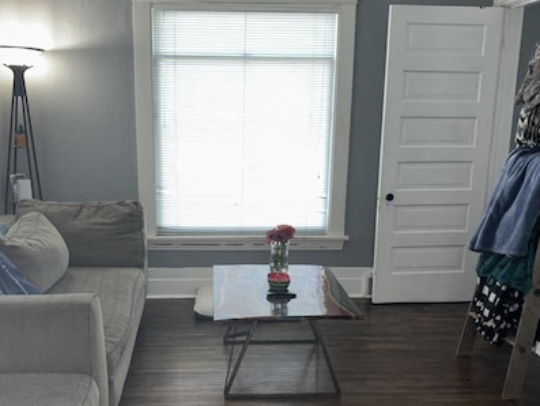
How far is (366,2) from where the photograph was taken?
176 inches

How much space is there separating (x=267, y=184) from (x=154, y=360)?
64.2 inches

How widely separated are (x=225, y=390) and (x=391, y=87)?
2316 millimetres

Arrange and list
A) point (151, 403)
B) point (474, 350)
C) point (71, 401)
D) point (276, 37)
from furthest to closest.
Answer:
point (276, 37) > point (474, 350) > point (151, 403) > point (71, 401)

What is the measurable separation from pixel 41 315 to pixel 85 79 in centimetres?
252

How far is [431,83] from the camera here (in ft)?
14.3

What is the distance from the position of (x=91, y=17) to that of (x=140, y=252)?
1.66 meters

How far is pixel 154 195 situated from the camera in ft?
14.8

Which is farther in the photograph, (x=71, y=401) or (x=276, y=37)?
(x=276, y=37)

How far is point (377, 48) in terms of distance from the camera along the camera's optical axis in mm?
4524

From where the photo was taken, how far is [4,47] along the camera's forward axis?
395cm

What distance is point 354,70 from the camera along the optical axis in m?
4.52

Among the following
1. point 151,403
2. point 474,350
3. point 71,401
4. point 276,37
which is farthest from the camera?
point 276,37

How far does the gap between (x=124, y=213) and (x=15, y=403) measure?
1996 mm

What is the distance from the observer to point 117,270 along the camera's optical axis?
3.69 m

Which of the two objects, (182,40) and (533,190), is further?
(182,40)

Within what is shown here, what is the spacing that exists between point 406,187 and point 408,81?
0.70 metres

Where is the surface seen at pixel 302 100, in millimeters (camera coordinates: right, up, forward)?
(225, 713, 4540)

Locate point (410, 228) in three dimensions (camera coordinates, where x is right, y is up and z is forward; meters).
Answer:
(0.97, -0.18, 4.49)

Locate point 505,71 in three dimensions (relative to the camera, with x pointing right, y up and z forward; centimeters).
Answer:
(157, 87, 441)

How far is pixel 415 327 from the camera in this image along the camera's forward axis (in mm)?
4125

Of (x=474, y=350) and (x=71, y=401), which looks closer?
(x=71, y=401)

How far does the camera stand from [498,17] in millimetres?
4331
